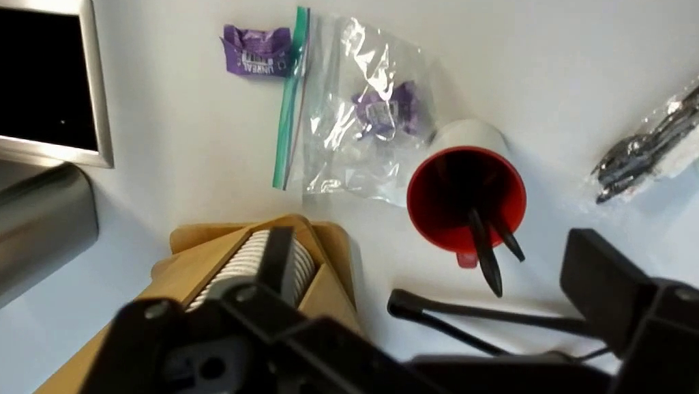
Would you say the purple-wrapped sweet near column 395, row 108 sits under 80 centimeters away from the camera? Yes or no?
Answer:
yes
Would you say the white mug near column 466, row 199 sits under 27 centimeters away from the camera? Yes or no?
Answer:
no
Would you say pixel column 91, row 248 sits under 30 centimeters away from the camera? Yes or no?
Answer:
no
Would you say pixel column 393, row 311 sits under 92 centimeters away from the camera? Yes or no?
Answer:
yes
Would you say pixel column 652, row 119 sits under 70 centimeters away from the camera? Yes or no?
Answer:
yes
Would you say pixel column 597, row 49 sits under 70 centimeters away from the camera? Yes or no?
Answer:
yes
